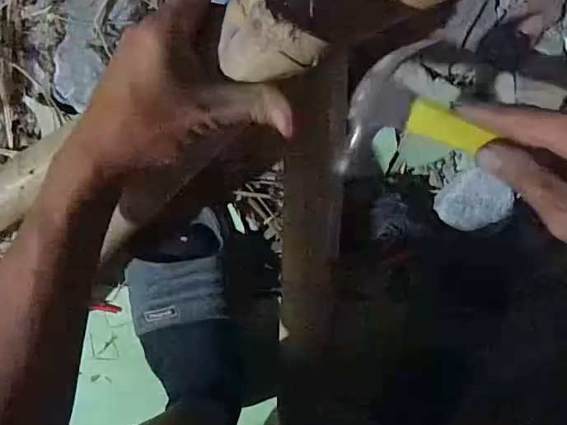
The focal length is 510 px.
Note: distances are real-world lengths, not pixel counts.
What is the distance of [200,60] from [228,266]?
0.803 ft

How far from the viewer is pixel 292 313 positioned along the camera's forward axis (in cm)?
51.0

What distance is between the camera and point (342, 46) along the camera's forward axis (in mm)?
418

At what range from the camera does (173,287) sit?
47.0cm

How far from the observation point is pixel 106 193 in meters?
0.28

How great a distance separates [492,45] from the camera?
0.44 meters

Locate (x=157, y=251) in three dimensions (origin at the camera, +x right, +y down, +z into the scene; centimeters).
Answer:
(-12.0, 3.9, 47.7)

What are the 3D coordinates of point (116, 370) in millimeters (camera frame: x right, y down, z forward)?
(-200, 194, 570)

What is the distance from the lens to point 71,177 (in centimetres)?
26.5

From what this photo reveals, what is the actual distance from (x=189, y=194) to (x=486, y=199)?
0.29m

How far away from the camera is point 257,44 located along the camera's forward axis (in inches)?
11.39

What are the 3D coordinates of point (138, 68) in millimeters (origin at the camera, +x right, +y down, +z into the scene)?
(-82, -81, 269)

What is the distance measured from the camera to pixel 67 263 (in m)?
0.27

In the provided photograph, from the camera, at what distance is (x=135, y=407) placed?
60.0 cm
